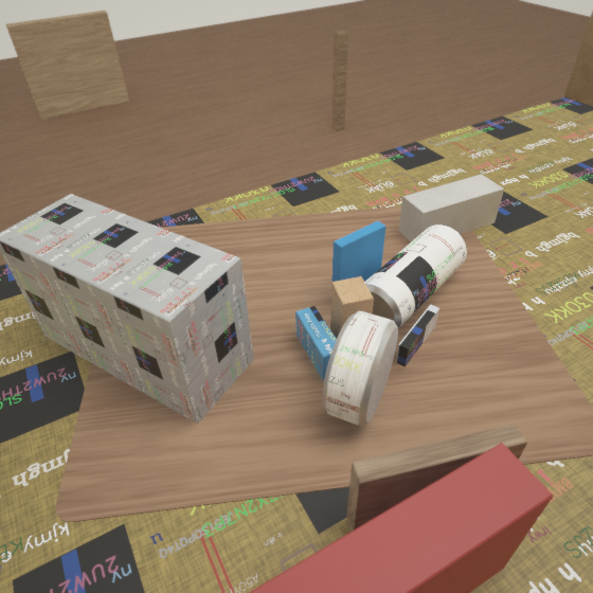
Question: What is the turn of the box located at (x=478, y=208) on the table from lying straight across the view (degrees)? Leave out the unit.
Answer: 25

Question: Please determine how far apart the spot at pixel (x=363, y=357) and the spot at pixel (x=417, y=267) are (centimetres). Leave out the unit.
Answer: 15

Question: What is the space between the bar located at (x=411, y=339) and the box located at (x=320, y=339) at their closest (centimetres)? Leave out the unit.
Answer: 5

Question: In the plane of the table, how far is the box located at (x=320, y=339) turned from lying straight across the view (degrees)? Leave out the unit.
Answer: 67

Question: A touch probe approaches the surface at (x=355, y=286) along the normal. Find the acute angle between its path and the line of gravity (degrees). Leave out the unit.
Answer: 0

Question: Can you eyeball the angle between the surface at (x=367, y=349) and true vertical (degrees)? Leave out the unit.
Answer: 69

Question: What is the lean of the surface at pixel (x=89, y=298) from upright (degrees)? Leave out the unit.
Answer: 0

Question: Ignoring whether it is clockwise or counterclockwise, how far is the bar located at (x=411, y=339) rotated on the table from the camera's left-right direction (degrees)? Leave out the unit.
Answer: 53

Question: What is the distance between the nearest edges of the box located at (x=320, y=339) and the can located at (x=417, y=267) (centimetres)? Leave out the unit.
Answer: 4

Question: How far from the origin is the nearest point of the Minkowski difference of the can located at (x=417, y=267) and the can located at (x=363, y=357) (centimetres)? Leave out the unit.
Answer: 3

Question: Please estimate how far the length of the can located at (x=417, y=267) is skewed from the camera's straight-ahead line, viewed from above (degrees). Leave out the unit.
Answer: 43

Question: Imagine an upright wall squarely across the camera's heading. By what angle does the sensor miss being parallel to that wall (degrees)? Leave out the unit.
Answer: 42

